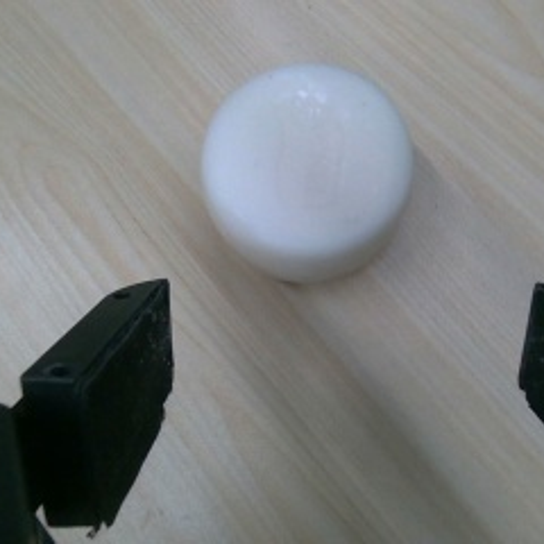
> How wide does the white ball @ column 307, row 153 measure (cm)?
Maybe 6.1 cm.
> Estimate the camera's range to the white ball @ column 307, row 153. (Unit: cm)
The depth is 14.3 cm.
